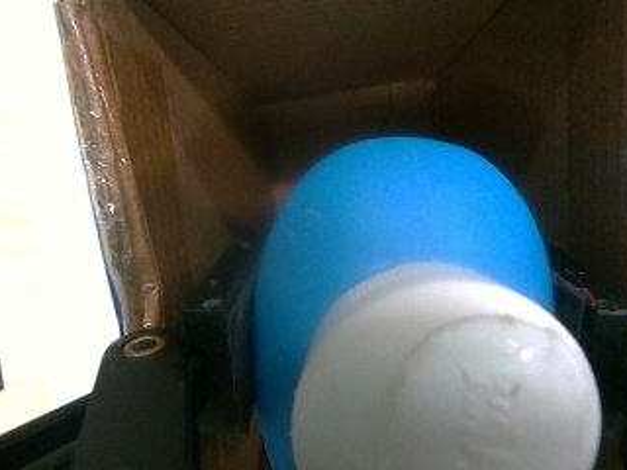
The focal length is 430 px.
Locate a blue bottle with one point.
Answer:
(402, 257)

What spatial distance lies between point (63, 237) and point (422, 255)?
0.25m

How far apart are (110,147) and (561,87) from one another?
99 mm

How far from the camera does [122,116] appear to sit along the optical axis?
0.07 m

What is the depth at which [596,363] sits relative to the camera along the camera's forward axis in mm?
68

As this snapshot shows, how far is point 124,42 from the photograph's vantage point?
3.14 inches

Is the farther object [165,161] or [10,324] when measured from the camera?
[10,324]

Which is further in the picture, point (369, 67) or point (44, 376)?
point (44, 376)

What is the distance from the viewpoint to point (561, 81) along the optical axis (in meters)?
0.10

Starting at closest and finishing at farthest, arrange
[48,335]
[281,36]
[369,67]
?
[281,36]
[369,67]
[48,335]

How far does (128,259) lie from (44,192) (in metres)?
0.22

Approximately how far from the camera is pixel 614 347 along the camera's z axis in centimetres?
6.6

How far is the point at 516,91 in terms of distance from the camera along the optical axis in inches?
4.26

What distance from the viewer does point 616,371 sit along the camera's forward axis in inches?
2.66

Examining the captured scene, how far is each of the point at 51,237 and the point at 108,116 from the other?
0.729 ft

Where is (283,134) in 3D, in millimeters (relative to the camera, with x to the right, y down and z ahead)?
(-16, -56, 237)

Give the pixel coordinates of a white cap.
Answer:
(451, 382)

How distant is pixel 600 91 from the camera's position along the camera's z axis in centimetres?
8.3

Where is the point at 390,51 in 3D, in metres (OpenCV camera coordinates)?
(0.031, -0.072, 0.165)
